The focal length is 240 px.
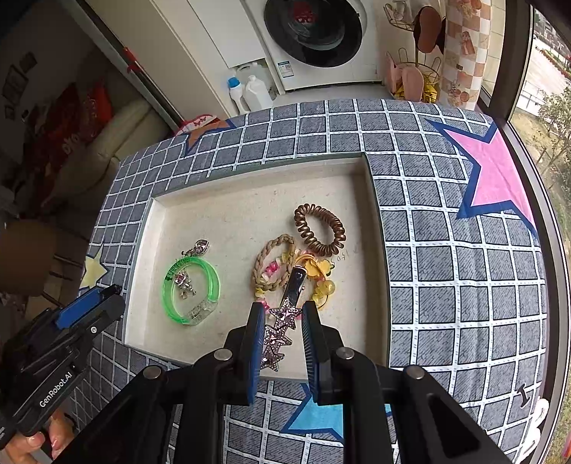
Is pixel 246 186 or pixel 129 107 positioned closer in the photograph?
pixel 246 186

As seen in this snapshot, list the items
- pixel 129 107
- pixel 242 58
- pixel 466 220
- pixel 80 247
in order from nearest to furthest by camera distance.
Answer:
pixel 466 220, pixel 129 107, pixel 242 58, pixel 80 247

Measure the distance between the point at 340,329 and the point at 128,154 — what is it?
4.060 ft

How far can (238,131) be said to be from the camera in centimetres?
34.5

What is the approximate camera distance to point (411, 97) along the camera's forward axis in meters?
0.900

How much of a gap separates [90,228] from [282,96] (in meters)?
1.637

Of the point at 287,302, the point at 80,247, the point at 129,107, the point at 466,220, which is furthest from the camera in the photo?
the point at 80,247

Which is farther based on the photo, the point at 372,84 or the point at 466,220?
the point at 372,84

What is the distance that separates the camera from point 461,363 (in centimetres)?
14.1

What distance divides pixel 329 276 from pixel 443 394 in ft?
0.545

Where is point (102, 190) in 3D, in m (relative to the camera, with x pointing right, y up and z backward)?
(-1.015, 0.257, -1.006)

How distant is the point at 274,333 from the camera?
12.2 cm

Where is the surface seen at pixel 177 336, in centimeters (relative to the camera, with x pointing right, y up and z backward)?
(-12.5, -11.9, -23.1)

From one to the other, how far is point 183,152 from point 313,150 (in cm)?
23.8

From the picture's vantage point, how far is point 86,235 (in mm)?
1267

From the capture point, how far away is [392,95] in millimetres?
1022

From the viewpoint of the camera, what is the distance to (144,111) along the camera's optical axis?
0.995 m

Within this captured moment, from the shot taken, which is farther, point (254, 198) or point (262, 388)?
point (254, 198)

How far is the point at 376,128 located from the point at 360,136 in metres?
0.028

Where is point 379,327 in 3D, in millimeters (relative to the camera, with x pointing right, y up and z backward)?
(82, -80, -178)

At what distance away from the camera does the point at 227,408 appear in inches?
7.24

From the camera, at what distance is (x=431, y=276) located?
18.6 centimetres

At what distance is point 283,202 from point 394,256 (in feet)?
0.433
